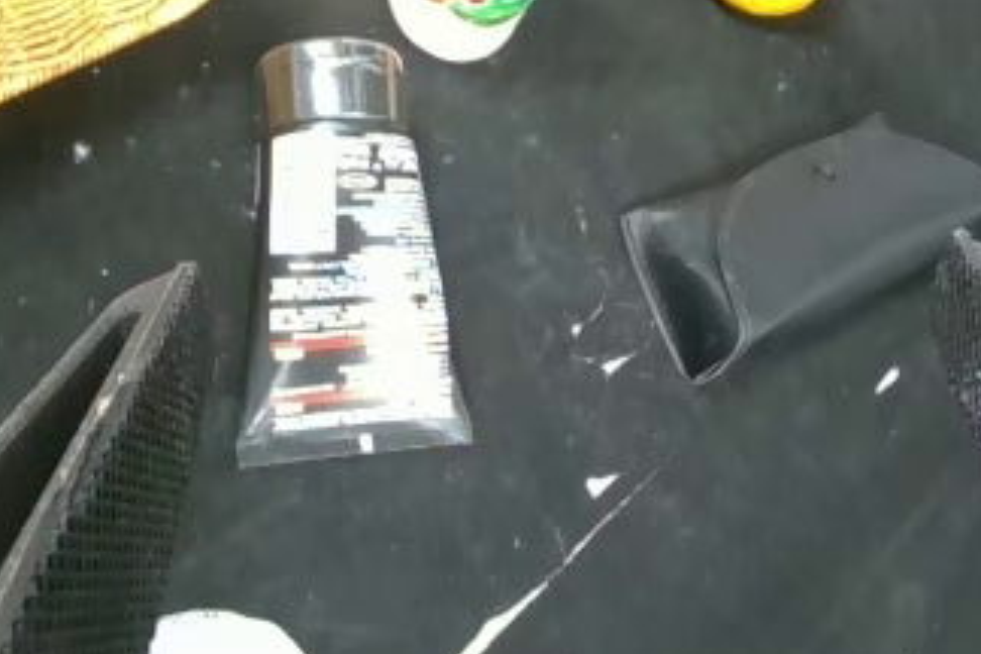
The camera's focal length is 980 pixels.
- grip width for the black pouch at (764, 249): 6.5 centimetres
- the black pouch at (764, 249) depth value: 37.2 centimetres
